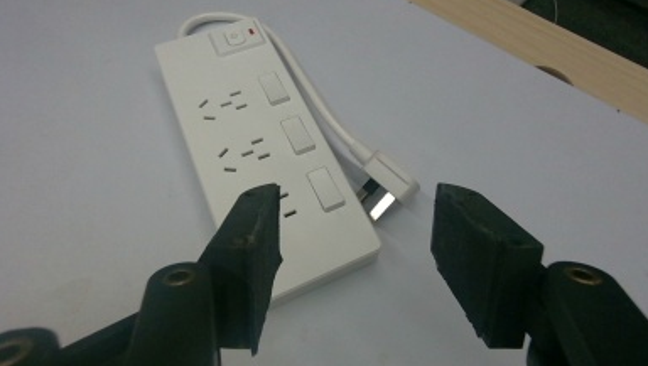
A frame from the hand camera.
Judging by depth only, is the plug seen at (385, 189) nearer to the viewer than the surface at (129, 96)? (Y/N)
Y
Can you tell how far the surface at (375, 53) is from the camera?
32 centimeters
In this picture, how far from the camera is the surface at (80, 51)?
31 centimeters
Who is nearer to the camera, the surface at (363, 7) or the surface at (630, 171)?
the surface at (630, 171)
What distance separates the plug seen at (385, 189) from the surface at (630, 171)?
20 centimeters
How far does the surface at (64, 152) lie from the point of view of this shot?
27 centimeters
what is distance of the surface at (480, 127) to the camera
29 centimeters
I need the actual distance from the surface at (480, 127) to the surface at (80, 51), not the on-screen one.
34 centimeters
